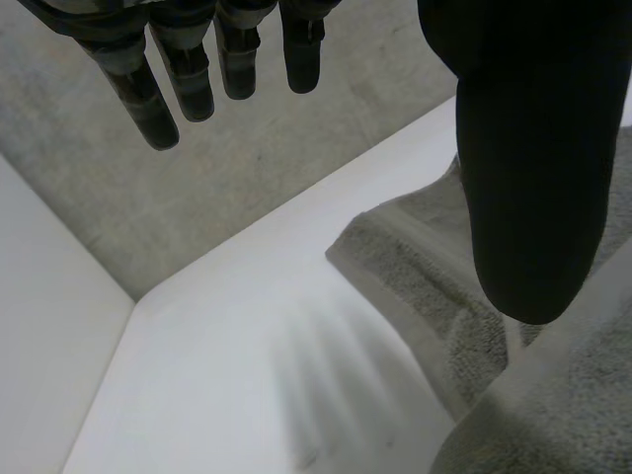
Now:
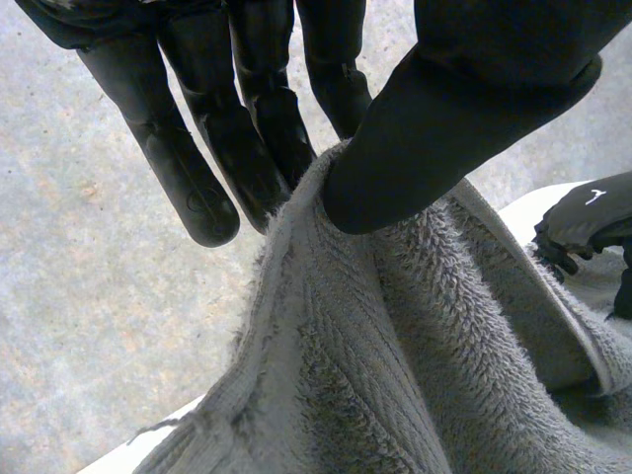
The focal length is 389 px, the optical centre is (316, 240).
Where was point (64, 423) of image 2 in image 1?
[153, 237]
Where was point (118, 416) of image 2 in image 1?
[197, 231]
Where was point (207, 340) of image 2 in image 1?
[268, 162]
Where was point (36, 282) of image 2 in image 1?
[104, 107]
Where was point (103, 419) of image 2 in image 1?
[184, 233]
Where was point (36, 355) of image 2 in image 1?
[118, 176]
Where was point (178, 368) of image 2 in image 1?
[243, 189]
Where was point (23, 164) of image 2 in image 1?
out of view
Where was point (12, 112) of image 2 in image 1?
out of view
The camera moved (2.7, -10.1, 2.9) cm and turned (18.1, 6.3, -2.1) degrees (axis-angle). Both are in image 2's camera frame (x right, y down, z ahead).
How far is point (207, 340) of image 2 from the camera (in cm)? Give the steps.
Match in image 1: (268, 162)
Lens distortion: small
With the camera's turn undone = (268, 162) rotated by (-18.1, -6.3, 2.1) degrees = (225, 283)
Shift in y = 283 - 340 = -57 px
Pixels from centre = 283 - 240 = 43 px
Depth = (focal length * move down - pixels from centre * move ahead) / shift = (389 * (-10.1) - 43 * 2.9) / (-57) = (-3928.9 - 124.7) / (-57) = -4053.6 / (-57) = 71.1 cm
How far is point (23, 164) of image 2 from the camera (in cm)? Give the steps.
Match in image 1: out of view, so can't triangulate
Estimated depth ~ 60.8 cm
